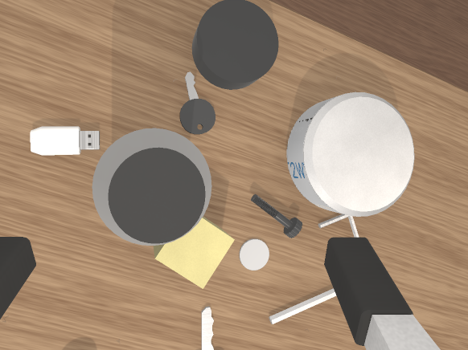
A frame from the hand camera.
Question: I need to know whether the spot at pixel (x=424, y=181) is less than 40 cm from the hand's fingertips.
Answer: yes

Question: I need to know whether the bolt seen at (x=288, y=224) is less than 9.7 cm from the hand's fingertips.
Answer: no

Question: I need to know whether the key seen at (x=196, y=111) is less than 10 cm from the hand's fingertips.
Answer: no

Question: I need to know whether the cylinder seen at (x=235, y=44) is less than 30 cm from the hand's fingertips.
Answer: yes

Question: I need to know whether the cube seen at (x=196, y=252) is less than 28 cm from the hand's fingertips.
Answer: yes

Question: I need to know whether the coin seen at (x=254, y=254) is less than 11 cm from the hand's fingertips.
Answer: no

